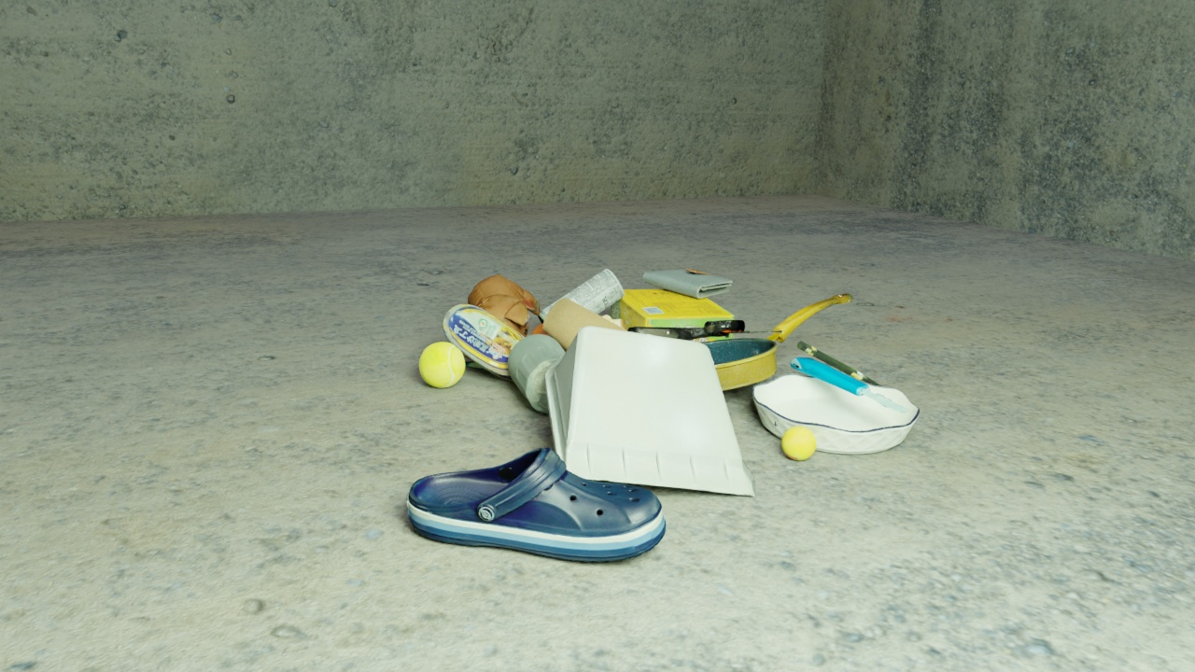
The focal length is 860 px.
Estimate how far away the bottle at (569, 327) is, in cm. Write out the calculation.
Opposite edges: (534, 333), (624, 329)
Real size across the line of sight ≈ 13.9 cm
Apparent size = √((624 − 534)² + (333 − 329)²) = 90 px
Depth = focal length × real size ÷ apparent size = 860 × 13.9 ÷ 90 = 132.8 cm
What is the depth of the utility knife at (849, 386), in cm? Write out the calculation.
Opposite edges: (791, 361), (906, 410)
Real size across the line of sight ≈ 16.2 cm
Apparent size = √((906 − 791)² + (410 − 361)²) = 125 px
Depth = focal length × real size ÷ apparent size = 860 × 16.2 ÷ 125 = 111.5 cm
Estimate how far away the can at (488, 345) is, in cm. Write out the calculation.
Opposite edges: (445, 314), (509, 355)
Real size across the line of sight ≈ 11.1 cm
Apparent size = √((509 − 445)² + (355 − 314)²) = 76 px
Depth = focal length × real size ÷ apparent size = 860 × 11.1 ÷ 76 = 125.6 cm
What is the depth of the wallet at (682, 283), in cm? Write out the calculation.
Opposite edges: (646, 271), (725, 291)
Real size across the line of sight ≈ 14.8 cm
Apparent size = √((725 − 646)² + (291 − 271)²) = 81 px
Depth = focal length × real size ÷ apparent size = 860 × 14.8 ÷ 81 = 157.1 cm
